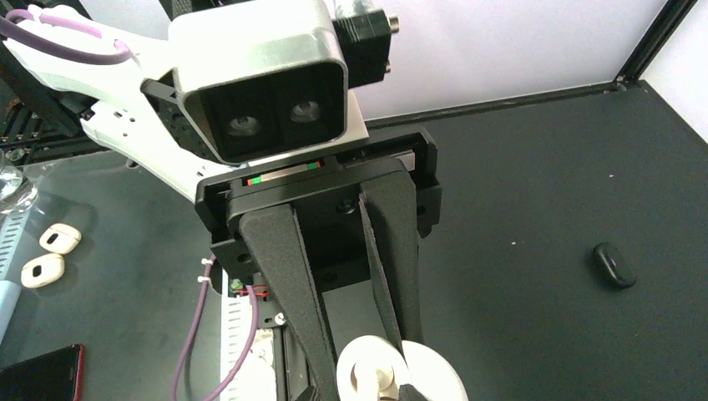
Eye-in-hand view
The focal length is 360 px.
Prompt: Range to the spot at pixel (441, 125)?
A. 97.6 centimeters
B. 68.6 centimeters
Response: B

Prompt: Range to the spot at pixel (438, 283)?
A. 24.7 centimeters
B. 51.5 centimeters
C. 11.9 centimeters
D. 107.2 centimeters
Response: B

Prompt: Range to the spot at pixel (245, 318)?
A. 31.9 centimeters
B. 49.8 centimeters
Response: B

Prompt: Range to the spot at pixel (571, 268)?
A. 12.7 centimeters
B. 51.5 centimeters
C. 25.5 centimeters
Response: B

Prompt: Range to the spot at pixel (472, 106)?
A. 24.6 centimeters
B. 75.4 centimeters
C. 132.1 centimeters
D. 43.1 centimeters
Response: B

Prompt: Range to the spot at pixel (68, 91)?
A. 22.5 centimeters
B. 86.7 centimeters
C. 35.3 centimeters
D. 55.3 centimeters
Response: C

